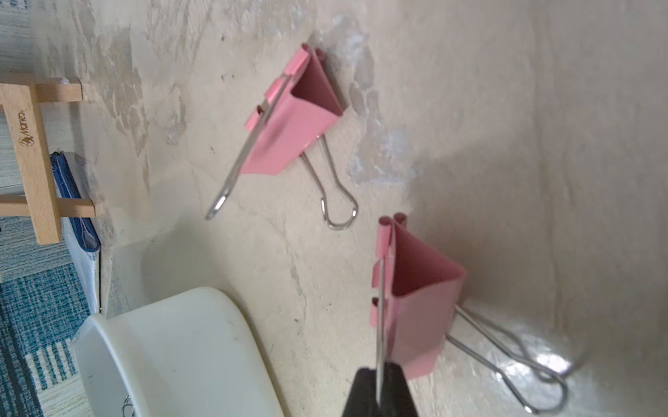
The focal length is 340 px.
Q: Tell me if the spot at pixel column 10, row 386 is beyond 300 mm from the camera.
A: Yes.
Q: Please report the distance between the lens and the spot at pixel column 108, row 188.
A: 40 cm.
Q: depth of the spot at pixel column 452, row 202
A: 10 cm.
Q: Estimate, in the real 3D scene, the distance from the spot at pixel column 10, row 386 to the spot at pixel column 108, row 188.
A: 54 cm.
